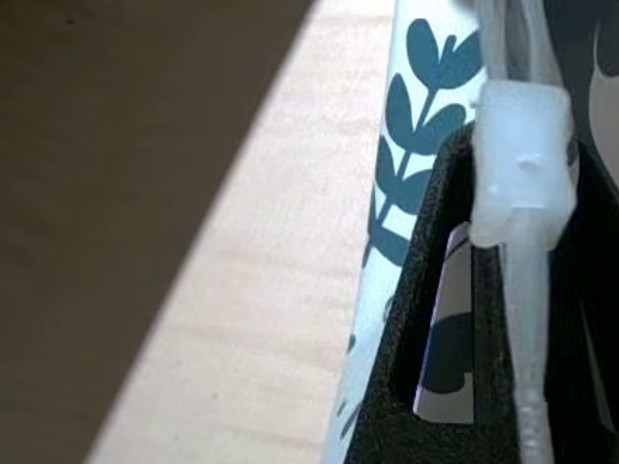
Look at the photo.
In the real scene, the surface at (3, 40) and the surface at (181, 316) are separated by 16 centimeters, point to point.
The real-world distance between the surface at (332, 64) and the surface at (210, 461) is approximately 12 centimeters.
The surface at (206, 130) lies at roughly 30 centimeters from the camera.
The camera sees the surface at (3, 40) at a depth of 38 centimeters.
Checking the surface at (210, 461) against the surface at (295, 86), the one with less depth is the surface at (210, 461).
